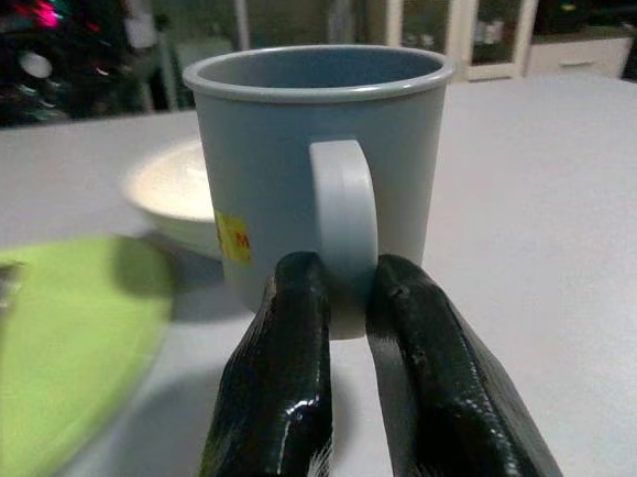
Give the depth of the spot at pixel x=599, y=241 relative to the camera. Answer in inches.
From the viewpoint of this photo, the spot at pixel x=599, y=241 is 12.0 inches away.
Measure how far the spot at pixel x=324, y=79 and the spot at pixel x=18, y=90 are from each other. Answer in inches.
The vector from the spot at pixel x=324, y=79 to the spot at pixel x=18, y=90 has a length of 39.6 inches.
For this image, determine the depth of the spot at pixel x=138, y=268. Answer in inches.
Seen from the camera, the spot at pixel x=138, y=268 lies at a depth of 11.3 inches.
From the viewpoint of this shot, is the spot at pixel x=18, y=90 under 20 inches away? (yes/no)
No
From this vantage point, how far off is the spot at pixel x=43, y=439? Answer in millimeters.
The range from the camera to the spot at pixel x=43, y=439 is 181 millimeters.
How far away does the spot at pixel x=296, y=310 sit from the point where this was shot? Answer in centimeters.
The depth of the spot at pixel x=296, y=310 is 7.3 centimeters.
